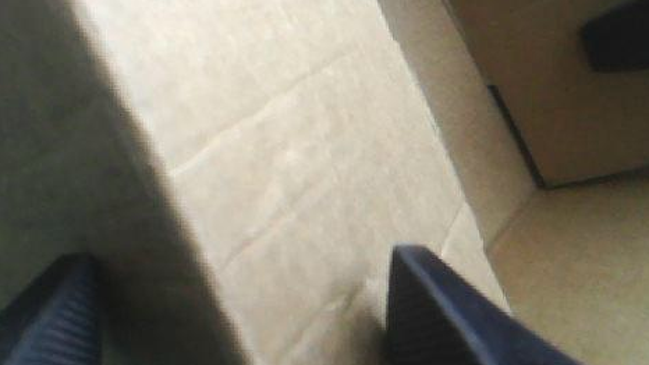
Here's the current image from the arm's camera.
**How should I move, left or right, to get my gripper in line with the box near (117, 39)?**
Easy: left.

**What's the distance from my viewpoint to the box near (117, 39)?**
Close to 98mm.

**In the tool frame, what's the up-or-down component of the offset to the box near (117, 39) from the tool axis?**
Roughly 48mm up.

